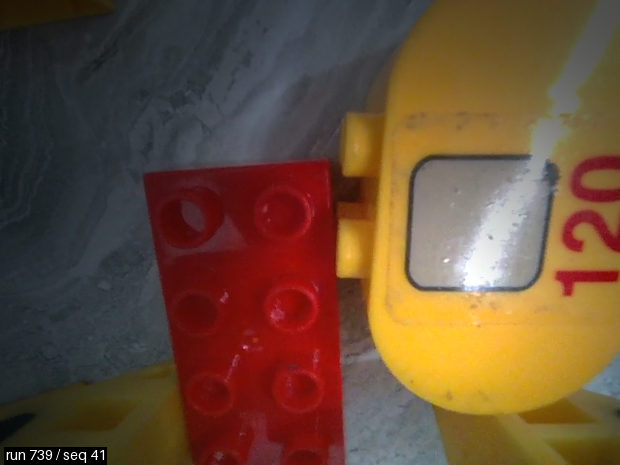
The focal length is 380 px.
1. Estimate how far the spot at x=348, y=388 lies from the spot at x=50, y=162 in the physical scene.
Close to 86 mm.
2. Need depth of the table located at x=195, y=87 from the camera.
It's 77 mm away.
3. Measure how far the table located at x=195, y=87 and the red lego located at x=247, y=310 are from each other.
About 46 mm.
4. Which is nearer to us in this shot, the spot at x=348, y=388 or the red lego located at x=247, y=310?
Looks like the red lego located at x=247, y=310.
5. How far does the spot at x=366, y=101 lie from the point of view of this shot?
Its depth is about 76 mm.
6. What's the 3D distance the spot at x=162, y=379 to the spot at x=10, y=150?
Estimated: 60 mm.
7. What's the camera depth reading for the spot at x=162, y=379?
Estimated at 76 mm.
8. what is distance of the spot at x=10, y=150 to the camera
I'd estimate 82 mm.
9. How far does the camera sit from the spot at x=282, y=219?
Around 63 mm.
